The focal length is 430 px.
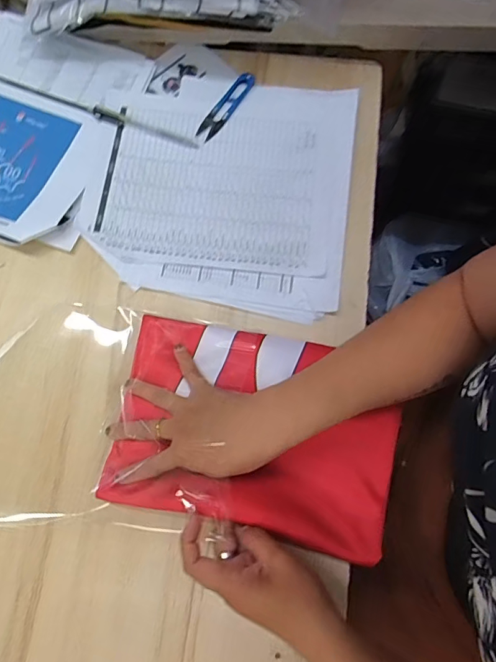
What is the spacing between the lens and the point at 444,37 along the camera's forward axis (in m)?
0.495

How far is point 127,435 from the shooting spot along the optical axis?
1.367 ft

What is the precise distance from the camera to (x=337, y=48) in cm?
52.3

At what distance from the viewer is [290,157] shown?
0.512m

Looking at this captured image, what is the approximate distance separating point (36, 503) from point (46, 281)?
0.756 feet

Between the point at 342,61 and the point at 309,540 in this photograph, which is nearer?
the point at 309,540

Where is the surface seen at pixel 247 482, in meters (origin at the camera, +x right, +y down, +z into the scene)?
(-0.001, 0.136, 0.391)

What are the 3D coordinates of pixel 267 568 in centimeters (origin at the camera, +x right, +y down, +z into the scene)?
(1.5, 18.8, 34.6)

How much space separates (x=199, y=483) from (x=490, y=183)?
863 mm

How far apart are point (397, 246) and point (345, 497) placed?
2.161ft

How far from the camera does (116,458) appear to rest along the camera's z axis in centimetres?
41.3

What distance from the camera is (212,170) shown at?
1.657 ft

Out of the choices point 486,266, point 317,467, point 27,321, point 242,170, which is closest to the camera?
point 486,266

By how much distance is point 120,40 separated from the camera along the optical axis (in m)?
0.537

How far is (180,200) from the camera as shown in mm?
497

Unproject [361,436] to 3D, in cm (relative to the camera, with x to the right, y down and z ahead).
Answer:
(10.5, 9.8, 41.1)

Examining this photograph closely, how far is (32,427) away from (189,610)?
0.233 meters

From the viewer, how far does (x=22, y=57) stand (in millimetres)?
534

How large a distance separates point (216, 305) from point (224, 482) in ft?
0.594

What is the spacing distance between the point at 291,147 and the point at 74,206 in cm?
26.0

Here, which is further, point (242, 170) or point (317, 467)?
point (242, 170)

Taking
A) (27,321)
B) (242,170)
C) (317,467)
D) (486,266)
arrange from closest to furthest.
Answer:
(486,266) < (317,467) < (27,321) < (242,170)
